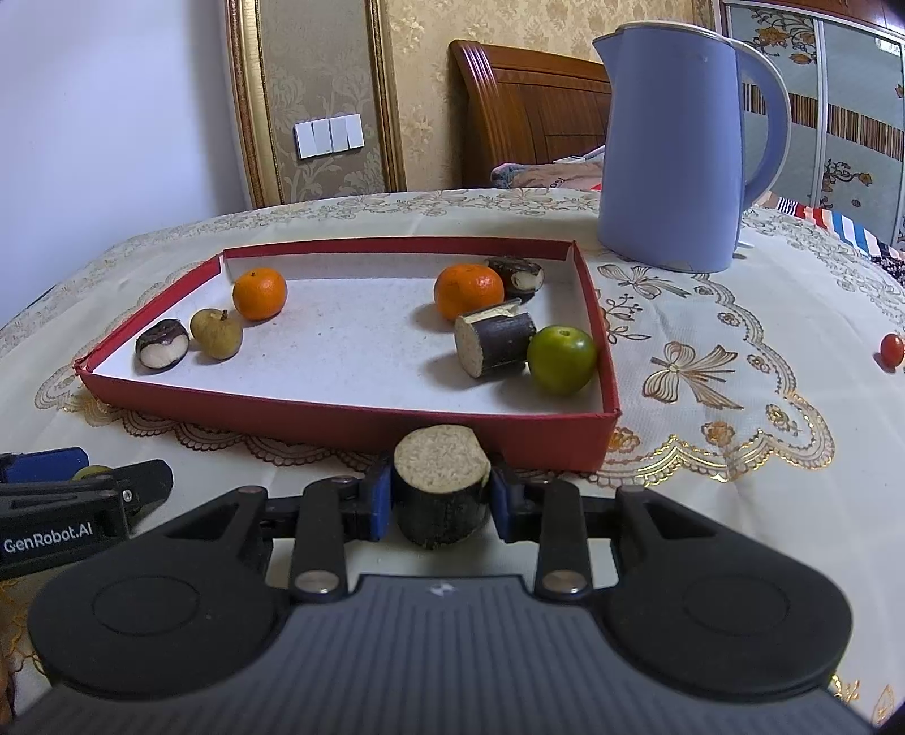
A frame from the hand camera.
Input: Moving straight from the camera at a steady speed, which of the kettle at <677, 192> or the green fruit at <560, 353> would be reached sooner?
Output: The green fruit
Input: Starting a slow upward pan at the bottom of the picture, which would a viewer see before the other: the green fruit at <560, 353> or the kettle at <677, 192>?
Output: The green fruit
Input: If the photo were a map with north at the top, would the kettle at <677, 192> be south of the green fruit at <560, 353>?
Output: No
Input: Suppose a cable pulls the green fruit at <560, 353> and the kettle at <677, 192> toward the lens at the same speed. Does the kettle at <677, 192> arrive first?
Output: No
